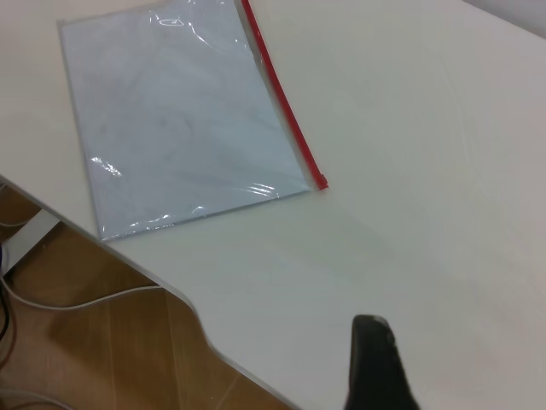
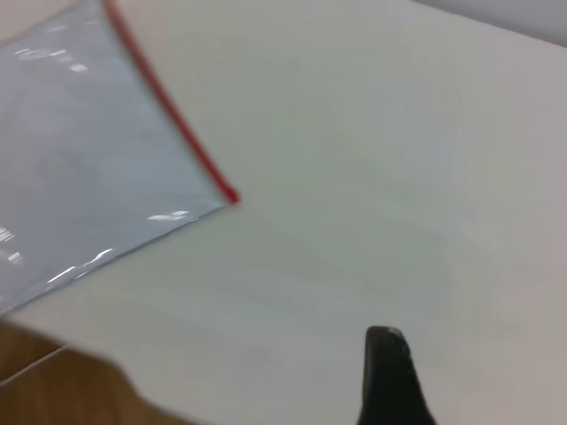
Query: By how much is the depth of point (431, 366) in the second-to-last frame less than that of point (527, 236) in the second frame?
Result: 9.0 centimeters.
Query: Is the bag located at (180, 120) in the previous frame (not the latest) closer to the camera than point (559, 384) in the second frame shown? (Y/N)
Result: N.
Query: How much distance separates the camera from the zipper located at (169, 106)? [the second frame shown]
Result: 60.5 centimeters.
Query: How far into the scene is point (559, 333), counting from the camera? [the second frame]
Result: 50.9 centimeters.
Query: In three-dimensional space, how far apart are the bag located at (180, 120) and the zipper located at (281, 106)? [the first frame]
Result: 11.9 centimeters.
